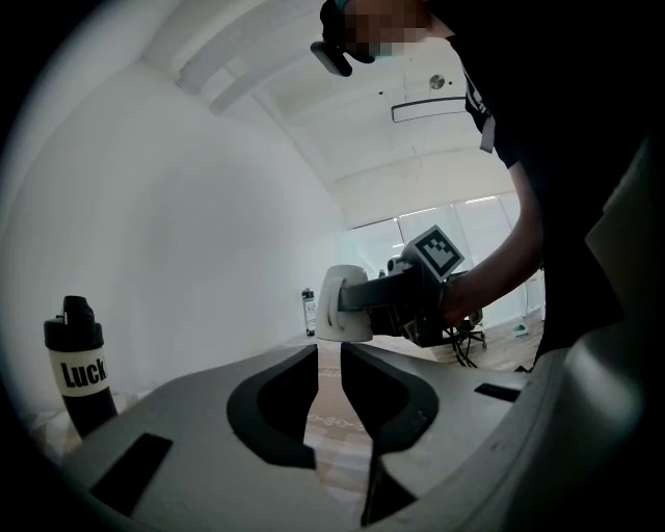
Along the camera's viewing axis, the narrow slit at [327, 352] is 0.52 m out.
The segment joining the narrow slit at [327, 352] and point [345, 123] has a length of 2.93 m.
Point [454, 161] appears at a camera distance of 2.54 m.
The camera is separated from point [316, 194] by 1.78 m.
The distance from the camera to point [443, 284] is 0.17 m.
The distance between the lens and point [345, 123] is 1.95 m.
The z-distance from the camera to point [186, 253] is 0.39 m.
The distance separating point [454, 161] and point [464, 163] is roughly 0.26 m.
